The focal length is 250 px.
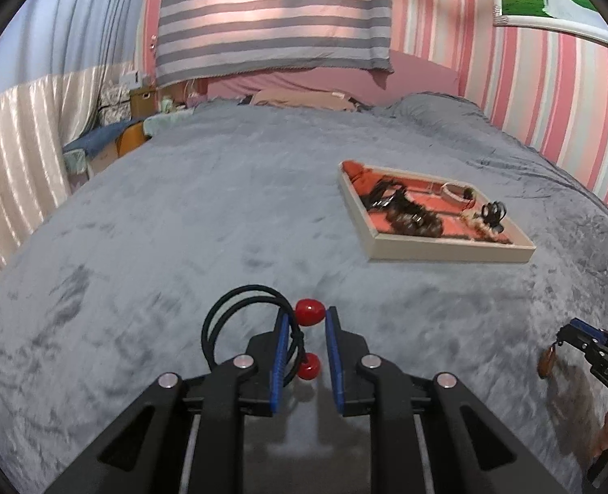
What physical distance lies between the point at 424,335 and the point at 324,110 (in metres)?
1.394

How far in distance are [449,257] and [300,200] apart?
23.5 cm

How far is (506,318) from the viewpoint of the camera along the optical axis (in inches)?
8.37

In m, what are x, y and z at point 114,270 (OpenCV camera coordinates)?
(-0.221, 0.027, 0.229)

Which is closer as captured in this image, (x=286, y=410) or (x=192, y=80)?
(x=286, y=410)

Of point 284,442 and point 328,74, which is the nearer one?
point 284,442

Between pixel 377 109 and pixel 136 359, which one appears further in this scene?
pixel 377 109

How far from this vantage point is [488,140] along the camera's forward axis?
0.747 m

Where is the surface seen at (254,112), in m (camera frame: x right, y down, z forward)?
(-0.236, -0.646, 1.058)

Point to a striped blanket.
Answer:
(273, 27)

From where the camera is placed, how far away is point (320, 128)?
2.784 ft

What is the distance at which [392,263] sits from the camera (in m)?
0.280

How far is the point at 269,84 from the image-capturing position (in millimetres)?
1492

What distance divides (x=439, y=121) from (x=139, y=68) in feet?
7.439

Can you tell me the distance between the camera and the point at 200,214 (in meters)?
0.335

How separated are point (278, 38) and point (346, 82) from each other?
1.935ft

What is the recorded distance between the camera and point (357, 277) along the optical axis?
0.848 ft

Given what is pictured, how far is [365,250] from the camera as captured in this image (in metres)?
0.296
